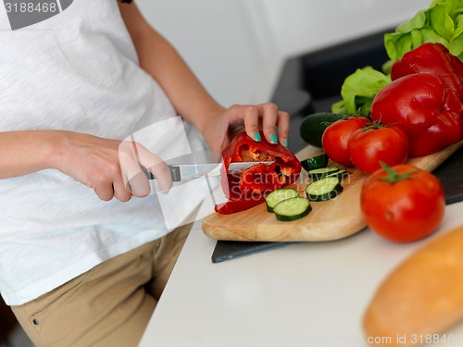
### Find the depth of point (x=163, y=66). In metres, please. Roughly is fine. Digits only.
1.4

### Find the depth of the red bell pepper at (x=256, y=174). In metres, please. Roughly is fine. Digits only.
1.2

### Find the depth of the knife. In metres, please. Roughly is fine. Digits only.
1.2

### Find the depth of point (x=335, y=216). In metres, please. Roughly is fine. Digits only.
1.1

